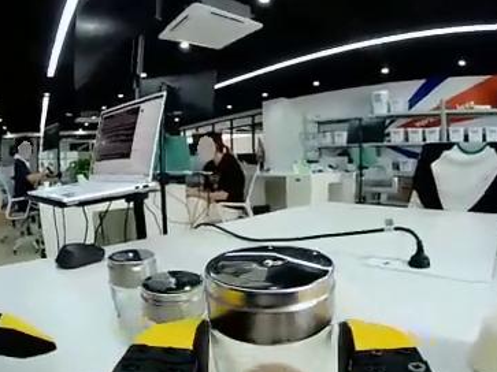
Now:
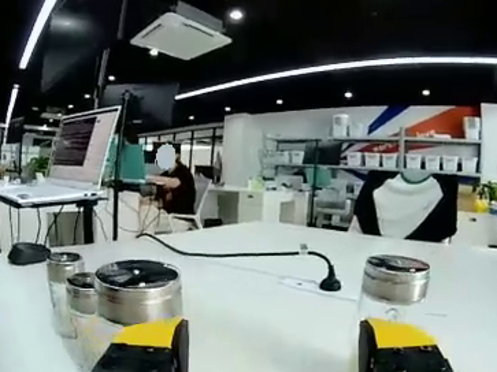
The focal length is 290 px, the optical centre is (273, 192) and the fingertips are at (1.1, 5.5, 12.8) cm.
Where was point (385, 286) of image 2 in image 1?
out of view
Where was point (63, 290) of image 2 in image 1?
[135, 297]
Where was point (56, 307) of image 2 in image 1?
[122, 316]
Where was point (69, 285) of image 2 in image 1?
[144, 290]
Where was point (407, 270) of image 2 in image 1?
out of view
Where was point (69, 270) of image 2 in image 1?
[138, 271]
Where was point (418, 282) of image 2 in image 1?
out of view
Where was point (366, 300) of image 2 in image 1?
out of view
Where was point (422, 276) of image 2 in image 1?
out of view
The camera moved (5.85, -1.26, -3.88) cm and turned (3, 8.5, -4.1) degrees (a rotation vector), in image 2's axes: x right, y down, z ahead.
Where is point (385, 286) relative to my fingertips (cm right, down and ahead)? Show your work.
Match in image 1: out of view, so can't triangulate
Depth by eye ≈ 18.9 cm
Right of the camera ≈ 8.0 cm
Down from the camera ≈ 6.8 cm
From the fingertips = (right, down, depth) − fingertips = (8.0, 6.8, 18.9) − (1.1, 5.5, 12.8) = (6.9, 1.3, 6.1) cm
Would closing now pinch that exact spot? no
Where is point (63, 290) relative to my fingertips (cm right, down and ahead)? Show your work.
Match in image 1: (135, 297)
Lens distortion: too large to triangulate
Depth by eye ≈ 22.2 cm
Right of the camera ≈ -21.1 cm
Down from the camera ≈ 9.9 cm
From the fingertips = (right, down, depth) − fingertips = (-21.1, 9.9, 22.2) − (1.1, 5.5, 12.8) = (-22.2, 4.4, 9.4) cm
Would closing now pinch that exact spot? no
